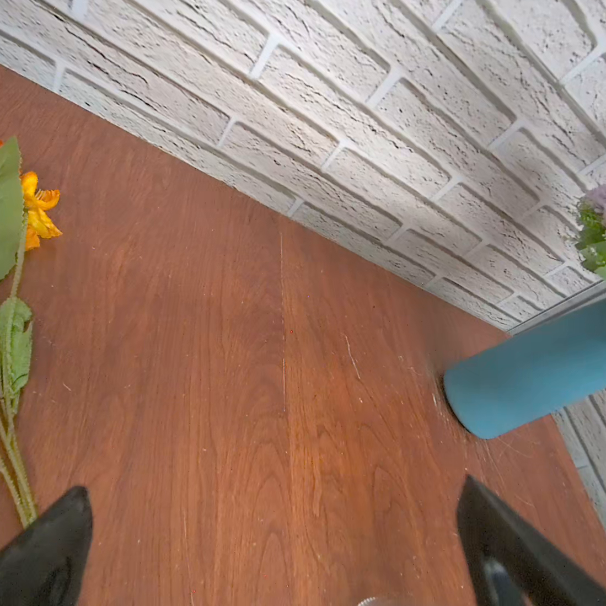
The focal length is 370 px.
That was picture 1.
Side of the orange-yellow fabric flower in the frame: left.
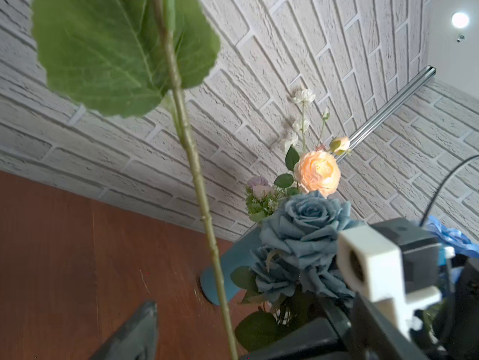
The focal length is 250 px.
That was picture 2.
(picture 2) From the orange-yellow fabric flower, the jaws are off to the left as seen in the photo.
